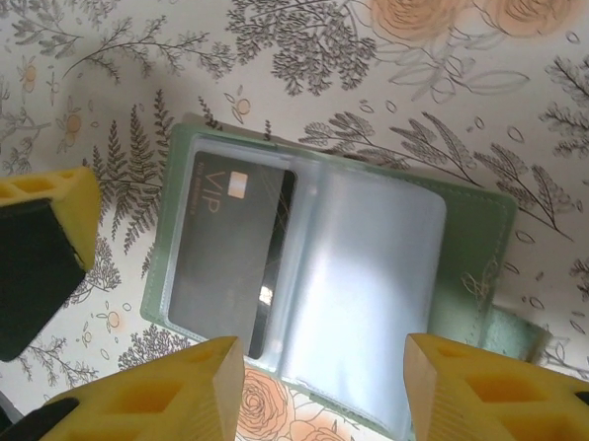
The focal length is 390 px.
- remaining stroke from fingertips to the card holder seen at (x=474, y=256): 52 mm
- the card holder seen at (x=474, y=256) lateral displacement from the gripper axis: Right 57 mm
